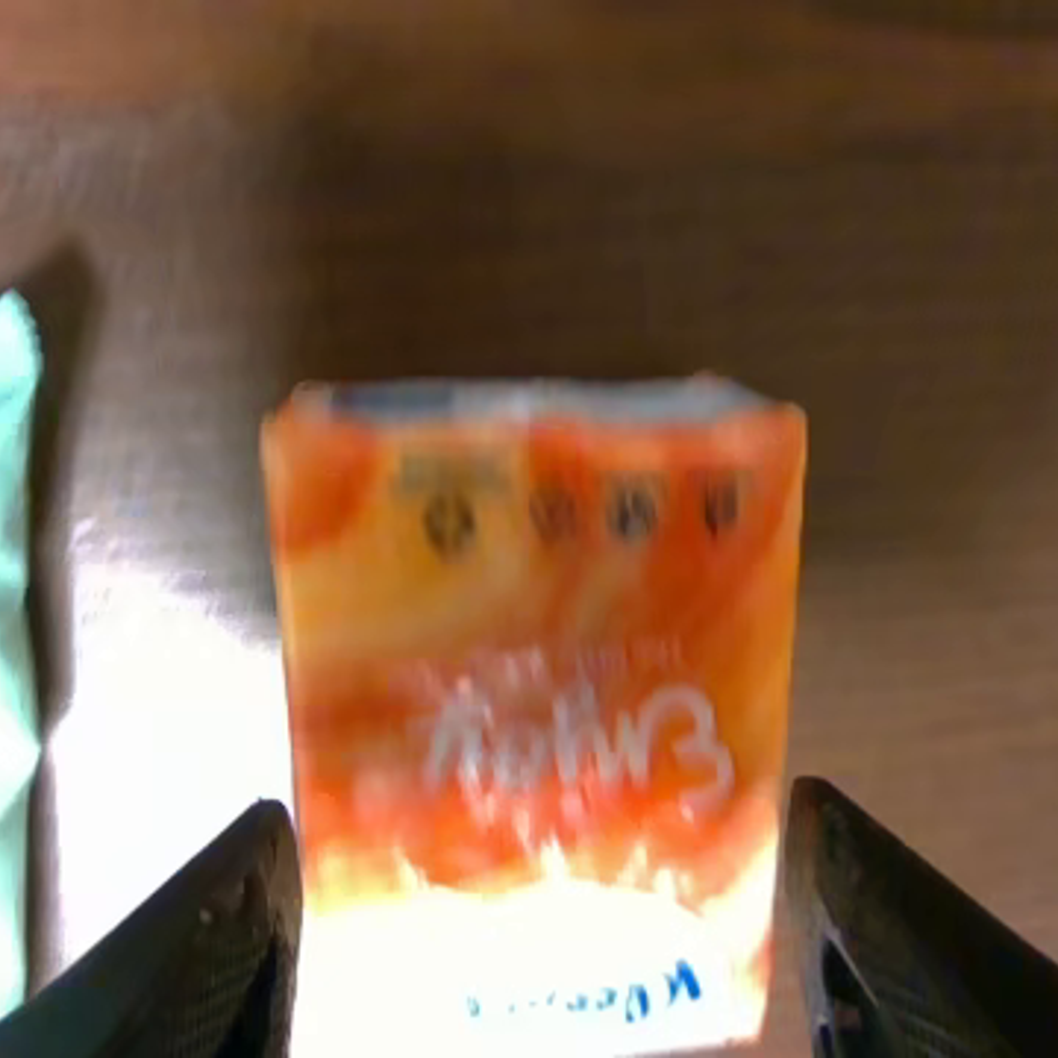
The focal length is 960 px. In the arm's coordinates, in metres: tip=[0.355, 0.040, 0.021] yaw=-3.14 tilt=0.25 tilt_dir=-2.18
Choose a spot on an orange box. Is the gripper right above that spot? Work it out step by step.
Orange box: at (539, 530)
Spot straight below the gripper: (518, 875)
Offset right in the picture ≈ 0.001 m
Offset up in the picture ≈ 0.035 m
Picture right, in the arm's axes = (cos(yaw), sin(yaw)) = (cos(-3.14), sin(-3.14)) = (-1.000, -0.002)
Picture up, in the arm's axes = (-sin(yaw), cos(yaw)) = (0.002, -1.000)
Move = offset right × picture right + offset up × picture up = 0.001 × (-1.000, -0.002) + 0.035 × (0.002, -1.000) = (-0.001, -0.035) m
Goal = tip + move = (0.355, 0.040) + (-0.001, -0.035) = (0.354, 0.005) m
Distance to move = √((-0.001)² + (-0.035)²) = 0.035 m
Lined up (within 0.02 m)? 0.035 ≥ 0.02, so no
